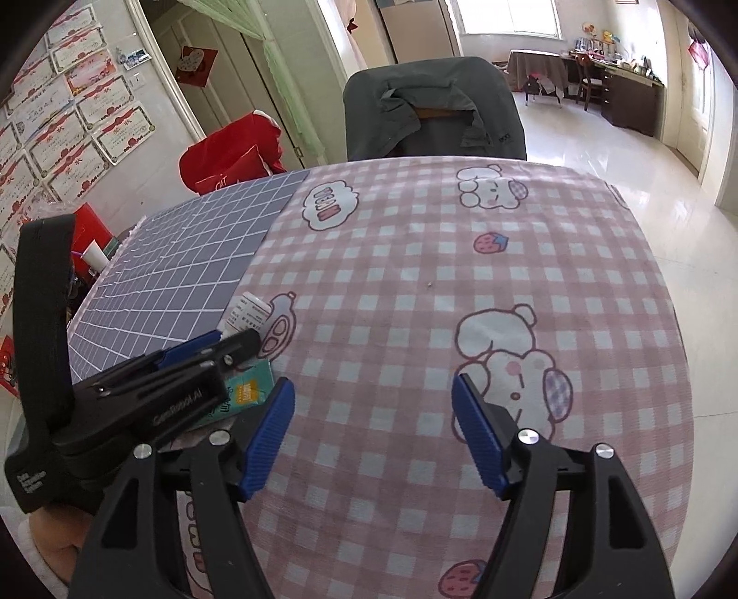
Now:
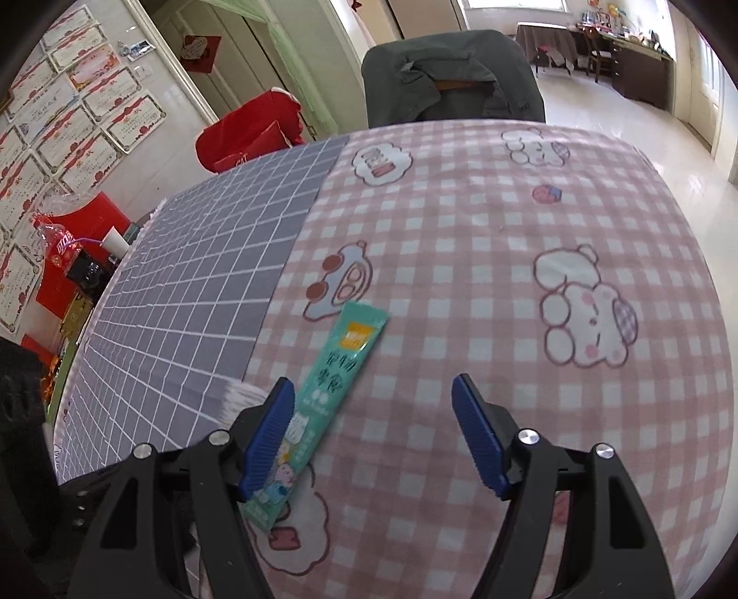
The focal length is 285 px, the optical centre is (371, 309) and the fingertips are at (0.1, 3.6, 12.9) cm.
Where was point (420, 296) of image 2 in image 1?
[334, 358]
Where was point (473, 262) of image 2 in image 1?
[391, 323]
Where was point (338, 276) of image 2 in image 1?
[266, 327]
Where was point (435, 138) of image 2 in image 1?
[388, 177]
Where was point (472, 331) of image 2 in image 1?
[376, 400]
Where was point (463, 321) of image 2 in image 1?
[370, 388]
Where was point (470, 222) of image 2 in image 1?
[399, 276]
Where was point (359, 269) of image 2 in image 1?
[285, 322]
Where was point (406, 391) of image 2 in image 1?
[307, 452]
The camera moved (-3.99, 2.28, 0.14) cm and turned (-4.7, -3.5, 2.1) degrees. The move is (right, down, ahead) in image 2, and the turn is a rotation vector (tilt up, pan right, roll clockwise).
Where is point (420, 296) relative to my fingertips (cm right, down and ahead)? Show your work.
Match in image 1: (334, 358)
Lens distortion: small
Without the rotation = (334, 358) rotated by (4.7, 3.5, -2.1) degrees = (353, 335)
Disparity in x = 353 − 420 = -67 px
Pixels from centre = 353 − 371 = -18 px
Depth = (focal length × move right − pixels from centre × move ahead) / disparity = (285 × (-3.99) − (-18) × 0.14) / (-67) = (-1137.15 − (-2.52)) / (-67) = -1134.63 / (-67) = 16.9 cm
Right of the camera = (x − centre x) × depth / focal length = (420 − 371) × 16.9 / 285 = 2.9 cm
Down from the camera = (y − centre y) × depth / focal length = (296 − 309) × 16.9 / 285 = -0.8 cm
Offset = (right, down, depth) − fingertips = (2.9, -0.8, 16.9) − (0.1, 3.6, 12.9) = (2.8, -4.4, 4.0) cm
Between the fingers? no
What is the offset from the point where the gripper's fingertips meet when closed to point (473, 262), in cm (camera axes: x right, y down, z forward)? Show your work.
Match in image 1: (391, 323)
Lens distortion: too large to triangulate
Estimated depth ≈ 16.5 cm
Right of the camera ≈ 6.2 cm
Down from the camera ≈ -2.9 cm
Offset = (right, down, depth) − fingertips = (6.2, -2.9, 16.5) − (0.1, 3.6, 12.9) = (6.1, -6.5, 3.6) cm
Between the fingers? no
